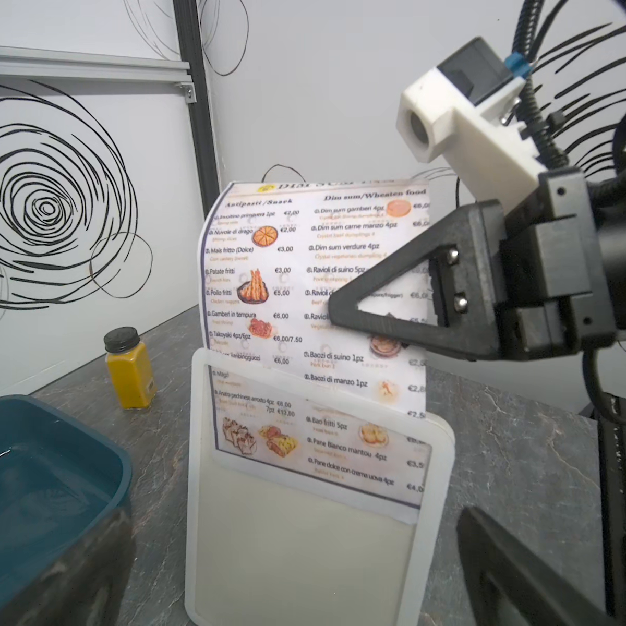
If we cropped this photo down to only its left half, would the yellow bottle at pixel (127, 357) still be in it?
Yes.
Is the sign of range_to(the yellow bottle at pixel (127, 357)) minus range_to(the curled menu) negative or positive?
Positive.
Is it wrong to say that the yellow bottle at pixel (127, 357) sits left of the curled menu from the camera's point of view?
No.
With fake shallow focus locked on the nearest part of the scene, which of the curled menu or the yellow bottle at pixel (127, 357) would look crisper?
The curled menu.
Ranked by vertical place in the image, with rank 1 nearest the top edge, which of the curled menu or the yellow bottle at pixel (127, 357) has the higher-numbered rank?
The yellow bottle.
